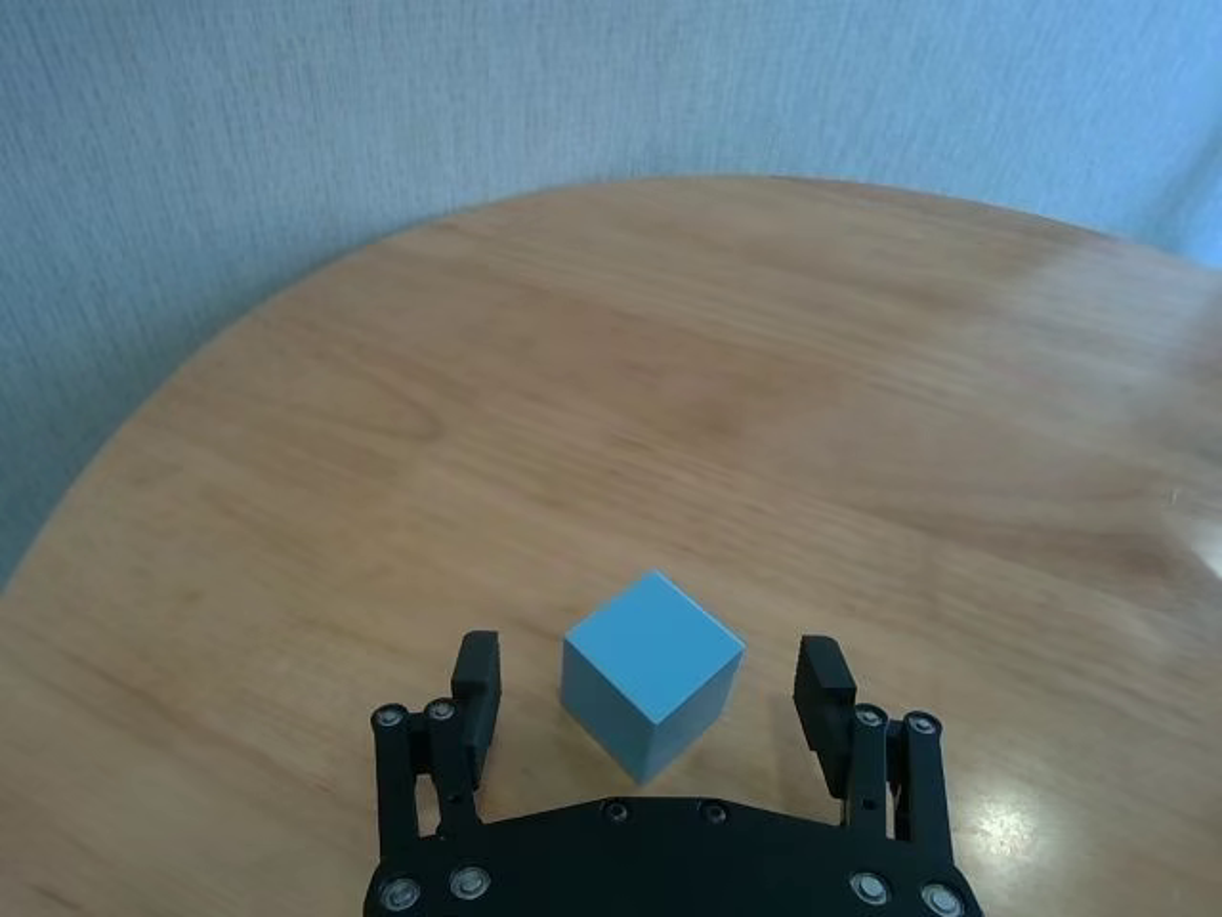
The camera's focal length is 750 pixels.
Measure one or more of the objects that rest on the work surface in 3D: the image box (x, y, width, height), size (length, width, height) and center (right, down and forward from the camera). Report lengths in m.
blue cube: [561, 571, 184, 212]; [0.032, 0.031, 0.031]; [0.009, 0.054, 0.179] m

